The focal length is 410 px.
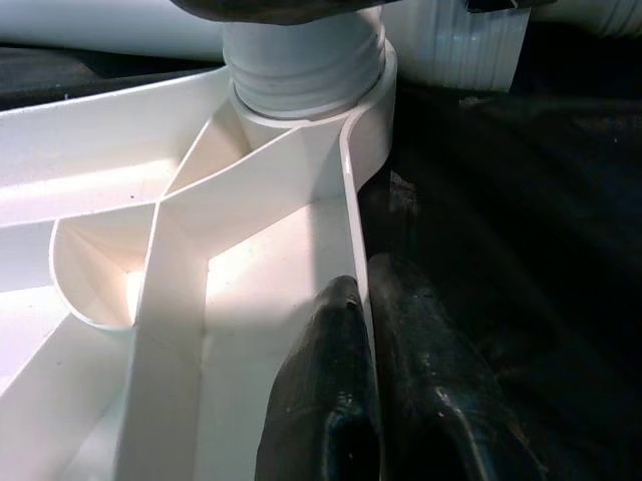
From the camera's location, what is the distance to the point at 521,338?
0.114m

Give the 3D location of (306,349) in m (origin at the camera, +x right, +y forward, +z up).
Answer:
(-0.003, 0.067, -0.018)

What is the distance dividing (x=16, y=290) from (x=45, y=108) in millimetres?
73

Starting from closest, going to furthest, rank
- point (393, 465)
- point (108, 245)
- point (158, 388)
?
1. point (393, 465)
2. point (158, 388)
3. point (108, 245)

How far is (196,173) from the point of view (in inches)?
5.86

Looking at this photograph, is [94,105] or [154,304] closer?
[154,304]

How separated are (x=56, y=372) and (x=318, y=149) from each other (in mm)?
102

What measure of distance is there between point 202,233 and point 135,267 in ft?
0.098

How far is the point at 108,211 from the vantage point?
0.132 m

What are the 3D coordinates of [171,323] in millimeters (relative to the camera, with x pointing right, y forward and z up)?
(-46, 120, -24)

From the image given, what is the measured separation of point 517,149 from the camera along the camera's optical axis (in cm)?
15.2

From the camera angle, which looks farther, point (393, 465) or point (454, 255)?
point (454, 255)

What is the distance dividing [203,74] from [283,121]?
61 mm

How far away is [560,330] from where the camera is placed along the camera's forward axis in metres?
0.115

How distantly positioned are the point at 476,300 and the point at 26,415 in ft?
0.431

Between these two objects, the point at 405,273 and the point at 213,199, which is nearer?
the point at 405,273

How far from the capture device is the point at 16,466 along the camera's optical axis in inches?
4.24

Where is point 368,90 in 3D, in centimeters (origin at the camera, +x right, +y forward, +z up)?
(1.4, 12.9, 4.8)

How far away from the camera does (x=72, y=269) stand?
130 mm

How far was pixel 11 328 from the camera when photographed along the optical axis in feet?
0.489

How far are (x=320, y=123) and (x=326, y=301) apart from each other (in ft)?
0.225

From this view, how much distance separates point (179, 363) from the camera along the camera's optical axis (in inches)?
4.62

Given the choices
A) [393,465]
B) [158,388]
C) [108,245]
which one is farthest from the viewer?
[108,245]
